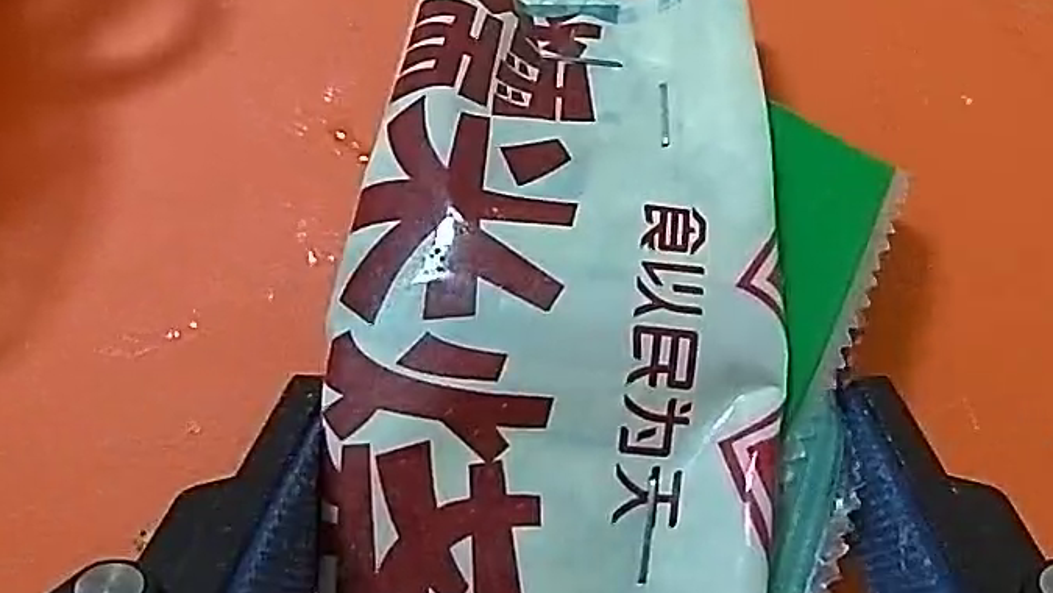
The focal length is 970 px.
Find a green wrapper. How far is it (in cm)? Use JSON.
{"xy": [829, 244], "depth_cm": 11.5}
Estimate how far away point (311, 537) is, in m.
0.096
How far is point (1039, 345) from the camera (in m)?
0.136
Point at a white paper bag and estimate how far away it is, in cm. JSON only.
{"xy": [548, 400], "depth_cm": 10.0}
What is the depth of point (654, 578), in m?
0.094
